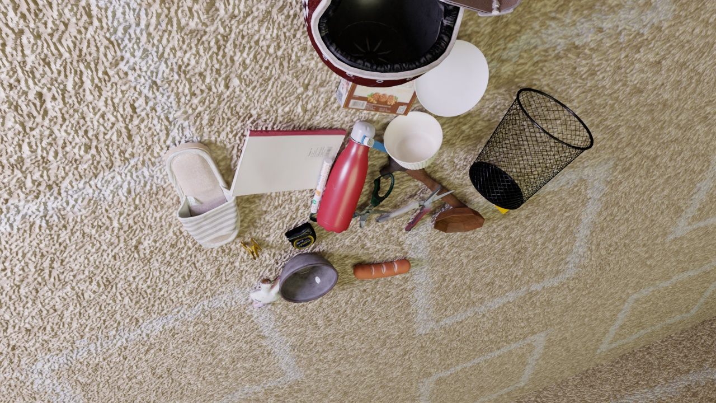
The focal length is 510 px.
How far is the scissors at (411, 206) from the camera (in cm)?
122.2
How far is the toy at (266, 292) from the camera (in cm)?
126.5
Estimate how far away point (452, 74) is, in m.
0.907
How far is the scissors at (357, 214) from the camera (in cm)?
114.1
